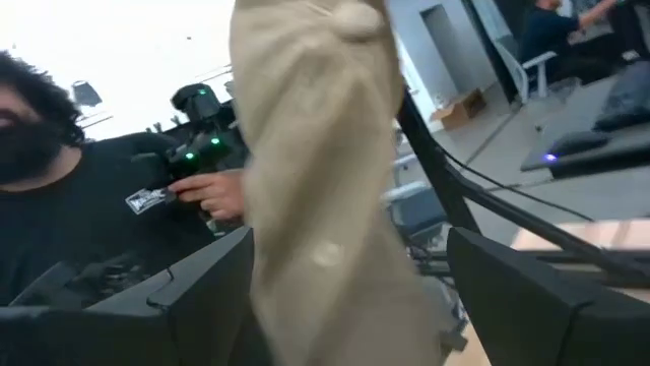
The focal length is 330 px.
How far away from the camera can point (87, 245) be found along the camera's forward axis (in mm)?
595

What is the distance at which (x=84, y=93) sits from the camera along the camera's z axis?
9.703ft

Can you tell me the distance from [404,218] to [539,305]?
1.842 m

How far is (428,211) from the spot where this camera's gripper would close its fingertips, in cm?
181.1

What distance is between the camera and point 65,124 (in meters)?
0.649

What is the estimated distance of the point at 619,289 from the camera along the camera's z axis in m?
0.501

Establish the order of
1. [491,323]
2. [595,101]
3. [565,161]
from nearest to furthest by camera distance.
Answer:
[491,323]
[565,161]
[595,101]

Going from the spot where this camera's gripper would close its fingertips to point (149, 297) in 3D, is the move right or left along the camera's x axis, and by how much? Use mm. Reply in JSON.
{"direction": "left", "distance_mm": 42}

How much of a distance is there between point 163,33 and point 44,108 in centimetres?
346.8

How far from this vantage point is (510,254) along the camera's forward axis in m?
0.084

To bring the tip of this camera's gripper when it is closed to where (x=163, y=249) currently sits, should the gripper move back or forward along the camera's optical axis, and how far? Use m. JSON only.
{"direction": "forward", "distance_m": 0.543}

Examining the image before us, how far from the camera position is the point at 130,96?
3127mm

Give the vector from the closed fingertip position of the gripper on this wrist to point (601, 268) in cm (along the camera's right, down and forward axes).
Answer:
(42.8, 11.2, 39.9)

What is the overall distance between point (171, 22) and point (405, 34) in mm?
3748

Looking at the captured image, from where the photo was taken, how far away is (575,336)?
0.197 feet

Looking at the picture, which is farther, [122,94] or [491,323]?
[122,94]

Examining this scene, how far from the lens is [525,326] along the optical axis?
0.072 metres

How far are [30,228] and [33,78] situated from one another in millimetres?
275

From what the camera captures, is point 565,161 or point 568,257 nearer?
point 568,257

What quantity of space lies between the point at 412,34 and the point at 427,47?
331 millimetres

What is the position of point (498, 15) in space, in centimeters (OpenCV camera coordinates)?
(255.3, -245.1, 470.7)

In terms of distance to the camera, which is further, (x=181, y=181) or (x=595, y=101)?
(x=595, y=101)

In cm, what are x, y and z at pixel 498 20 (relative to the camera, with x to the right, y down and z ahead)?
(256.3, -238.7, 472.7)

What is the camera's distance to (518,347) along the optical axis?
0.074 meters

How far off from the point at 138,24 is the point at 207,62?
74.8cm

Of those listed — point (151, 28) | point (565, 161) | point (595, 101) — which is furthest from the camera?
point (151, 28)

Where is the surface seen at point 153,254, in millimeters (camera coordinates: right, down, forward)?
(-329, 136, 639)
